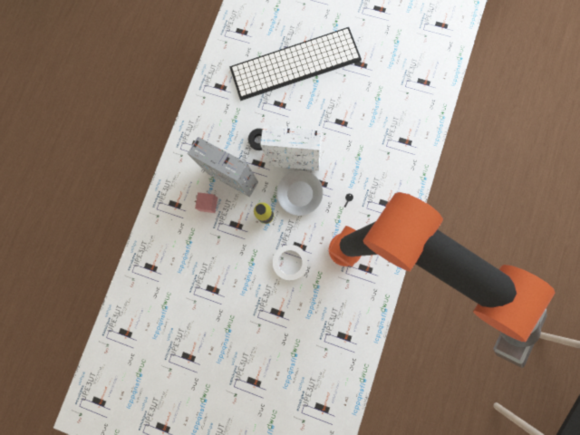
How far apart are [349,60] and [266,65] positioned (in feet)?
0.919

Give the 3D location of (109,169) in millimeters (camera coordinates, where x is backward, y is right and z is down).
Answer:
(-2041, -951, -250)

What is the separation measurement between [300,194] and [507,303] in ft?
2.549

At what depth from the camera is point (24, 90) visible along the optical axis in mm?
2146

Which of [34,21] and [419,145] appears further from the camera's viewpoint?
[34,21]

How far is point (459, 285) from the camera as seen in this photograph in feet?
1.849

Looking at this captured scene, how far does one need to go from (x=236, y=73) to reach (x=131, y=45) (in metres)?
1.167

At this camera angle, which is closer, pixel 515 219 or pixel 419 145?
pixel 419 145

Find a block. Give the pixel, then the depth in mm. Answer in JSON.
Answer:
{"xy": [206, 202], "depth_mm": 1225}

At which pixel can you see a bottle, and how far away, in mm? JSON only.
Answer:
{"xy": [264, 213], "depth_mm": 1143}

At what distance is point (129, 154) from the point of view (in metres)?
2.047

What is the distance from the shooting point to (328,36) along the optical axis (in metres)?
1.326

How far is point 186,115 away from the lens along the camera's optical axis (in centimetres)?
133.2

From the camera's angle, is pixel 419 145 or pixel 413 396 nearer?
pixel 419 145

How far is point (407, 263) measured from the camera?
52.9cm

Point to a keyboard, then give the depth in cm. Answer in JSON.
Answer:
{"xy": [294, 63], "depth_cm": 132.1}

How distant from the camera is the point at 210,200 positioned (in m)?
1.225

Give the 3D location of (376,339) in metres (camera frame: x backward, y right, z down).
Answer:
(-1.178, 0.263, 0.370)

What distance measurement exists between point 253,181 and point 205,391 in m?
0.662

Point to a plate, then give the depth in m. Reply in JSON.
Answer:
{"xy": [299, 192], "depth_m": 1.260}

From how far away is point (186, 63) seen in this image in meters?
2.109
